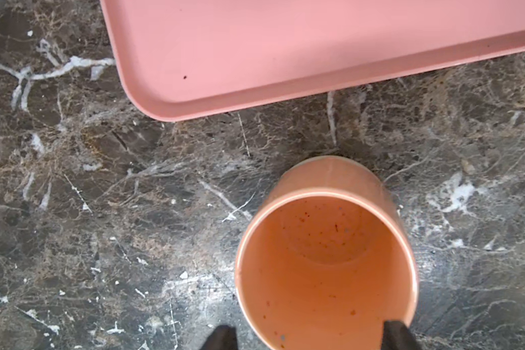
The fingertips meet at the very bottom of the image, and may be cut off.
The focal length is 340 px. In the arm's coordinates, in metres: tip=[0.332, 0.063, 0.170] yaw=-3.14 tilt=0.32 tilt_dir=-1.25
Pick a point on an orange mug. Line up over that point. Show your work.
Orange mug: pixel (324, 268)
Where the gripper would land: (329, 183)
Error right in the image ≈ -0.002 m
Error up in the image ≈ -0.056 m
Image right, in the arm's axes = (cos(yaw), sin(yaw)) = (cos(-3.14), sin(-3.14)) = (-1.000, -0.002)
Image up, in the arm's axes = (-sin(yaw), cos(yaw)) = (0.002, -1.000)
Move = error right × image right + error up × image up = -0.002 × (-1.000, -0.002) + (-0.056) × (0.002, -1.000) = (0.002, 0.056) m
Target = tip + move = (0.332, 0.063) + (0.002, 0.056) = (0.334, 0.119) m
Length of the move = √(0.002² + 0.056²) = 0.056 m
Lined up before moving (within 0.02 m)? 0.056 ≥ 0.02, so no
